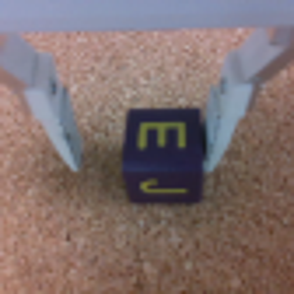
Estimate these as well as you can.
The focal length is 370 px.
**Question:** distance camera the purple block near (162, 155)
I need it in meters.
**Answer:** 0.169 m.

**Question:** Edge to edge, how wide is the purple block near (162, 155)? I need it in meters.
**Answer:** 0.035 m.

